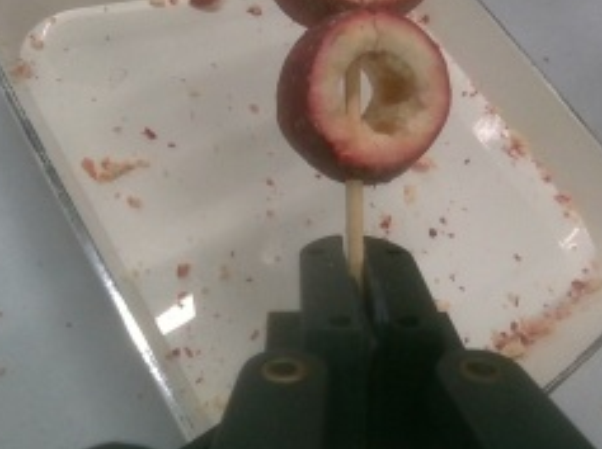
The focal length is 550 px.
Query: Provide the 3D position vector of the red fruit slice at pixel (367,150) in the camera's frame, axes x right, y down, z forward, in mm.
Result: 10, -14, 80
